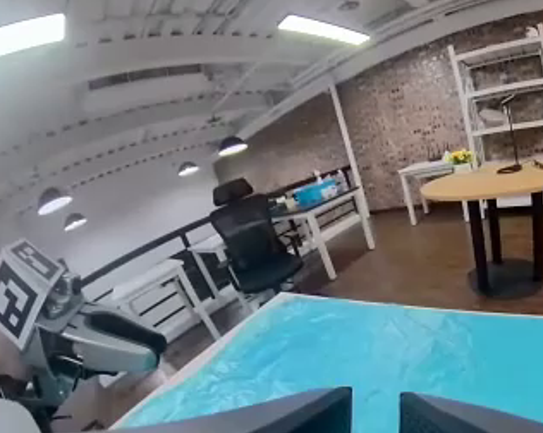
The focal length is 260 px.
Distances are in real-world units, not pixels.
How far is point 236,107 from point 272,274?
3.986m

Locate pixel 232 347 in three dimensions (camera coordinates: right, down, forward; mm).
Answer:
(-97, 274, 540)

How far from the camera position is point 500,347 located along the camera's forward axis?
0.685 feet

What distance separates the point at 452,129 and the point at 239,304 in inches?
137.65

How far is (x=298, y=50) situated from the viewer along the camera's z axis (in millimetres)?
3692

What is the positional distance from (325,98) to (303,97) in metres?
0.488

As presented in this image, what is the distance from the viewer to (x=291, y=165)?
5.712 m

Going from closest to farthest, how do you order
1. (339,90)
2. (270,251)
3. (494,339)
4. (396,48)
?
(494,339) → (270,251) → (396,48) → (339,90)

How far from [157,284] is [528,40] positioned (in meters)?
3.954

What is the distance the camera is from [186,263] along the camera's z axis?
10.358 ft

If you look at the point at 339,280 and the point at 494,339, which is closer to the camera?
the point at 494,339

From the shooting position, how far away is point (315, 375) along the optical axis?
350mm

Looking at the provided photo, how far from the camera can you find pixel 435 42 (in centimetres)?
275.4

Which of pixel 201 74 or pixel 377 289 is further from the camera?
pixel 201 74

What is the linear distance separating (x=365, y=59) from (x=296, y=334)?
434.9 cm

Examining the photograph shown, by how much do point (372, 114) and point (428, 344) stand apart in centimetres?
422.9

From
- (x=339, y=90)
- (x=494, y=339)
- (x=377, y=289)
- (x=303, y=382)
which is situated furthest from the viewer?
(x=339, y=90)

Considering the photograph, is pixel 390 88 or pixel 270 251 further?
pixel 390 88

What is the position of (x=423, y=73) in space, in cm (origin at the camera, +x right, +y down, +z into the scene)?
(189.4, -210.2, 301.4)

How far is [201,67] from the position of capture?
3.475 meters

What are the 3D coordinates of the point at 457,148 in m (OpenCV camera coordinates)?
(2.410, -1.041, 2.890)

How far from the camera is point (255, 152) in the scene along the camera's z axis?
6.581m

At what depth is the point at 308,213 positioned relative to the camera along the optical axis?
7.800 feet
